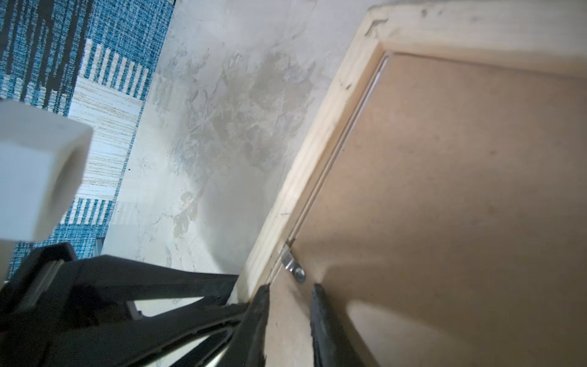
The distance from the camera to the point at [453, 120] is 7.7 centimetres.
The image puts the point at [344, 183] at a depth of 10.6 centimetres.
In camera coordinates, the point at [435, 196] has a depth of 7.8 centimetres.
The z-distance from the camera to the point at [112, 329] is 8.8 centimetres.
